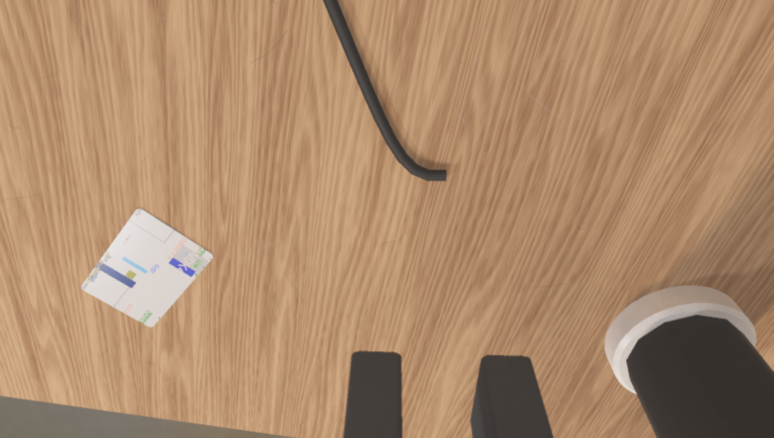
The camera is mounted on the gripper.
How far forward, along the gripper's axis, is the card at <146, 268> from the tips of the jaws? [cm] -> I'd say 20 cm.
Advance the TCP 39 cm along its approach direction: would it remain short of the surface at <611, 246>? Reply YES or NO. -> NO
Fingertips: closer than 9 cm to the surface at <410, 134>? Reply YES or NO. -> NO
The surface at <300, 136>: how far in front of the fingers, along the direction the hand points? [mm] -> Something like 200 mm.
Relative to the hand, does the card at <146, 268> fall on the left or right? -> It's left for the card at <146, 268>.
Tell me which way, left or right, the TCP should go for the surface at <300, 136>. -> Hmm, left.
